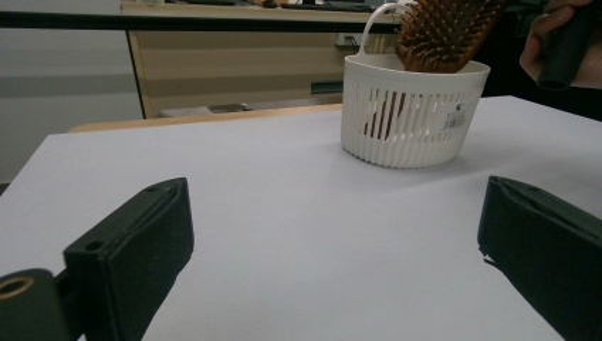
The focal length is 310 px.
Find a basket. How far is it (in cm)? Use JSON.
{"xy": [408, 110], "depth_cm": 29.3}
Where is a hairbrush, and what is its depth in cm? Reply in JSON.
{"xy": [446, 24], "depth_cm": 31.3}
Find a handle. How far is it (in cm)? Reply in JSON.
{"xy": [565, 53], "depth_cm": 25.1}
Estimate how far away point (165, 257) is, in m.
0.078
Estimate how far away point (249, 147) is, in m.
0.362
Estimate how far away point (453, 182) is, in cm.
30.9
